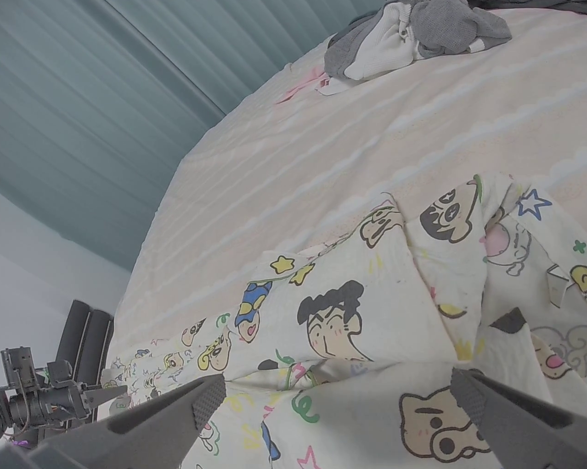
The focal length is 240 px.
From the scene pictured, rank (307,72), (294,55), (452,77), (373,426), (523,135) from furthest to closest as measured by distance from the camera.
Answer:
(294,55), (307,72), (452,77), (523,135), (373,426)

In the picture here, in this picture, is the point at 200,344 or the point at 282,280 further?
the point at 200,344

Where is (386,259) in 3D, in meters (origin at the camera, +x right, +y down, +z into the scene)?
(0.052, 0.013, 0.125)

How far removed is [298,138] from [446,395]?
1.324 feet

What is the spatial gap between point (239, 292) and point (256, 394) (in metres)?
0.140

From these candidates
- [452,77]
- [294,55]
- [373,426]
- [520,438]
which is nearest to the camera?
[520,438]

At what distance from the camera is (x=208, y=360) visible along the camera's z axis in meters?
0.196

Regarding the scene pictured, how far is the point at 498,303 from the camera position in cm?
9.8

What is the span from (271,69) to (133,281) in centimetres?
127.4

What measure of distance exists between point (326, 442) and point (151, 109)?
5.673ft

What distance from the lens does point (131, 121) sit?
1.307m

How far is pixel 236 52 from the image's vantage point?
3.800 ft

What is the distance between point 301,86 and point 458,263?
635mm

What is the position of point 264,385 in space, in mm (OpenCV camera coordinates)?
(-23, 105, 149)

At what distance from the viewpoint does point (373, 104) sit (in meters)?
0.308

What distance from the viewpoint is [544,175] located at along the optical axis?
0.373 feet

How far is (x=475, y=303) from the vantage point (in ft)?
0.270

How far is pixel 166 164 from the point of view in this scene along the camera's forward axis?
1542 millimetres

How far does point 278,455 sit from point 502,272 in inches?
6.81

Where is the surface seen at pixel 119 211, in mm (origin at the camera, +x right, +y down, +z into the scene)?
(-1381, -202, 1693)

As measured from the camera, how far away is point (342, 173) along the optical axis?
0.262m

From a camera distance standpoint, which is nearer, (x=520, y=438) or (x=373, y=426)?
(x=520, y=438)

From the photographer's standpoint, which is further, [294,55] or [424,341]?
[294,55]
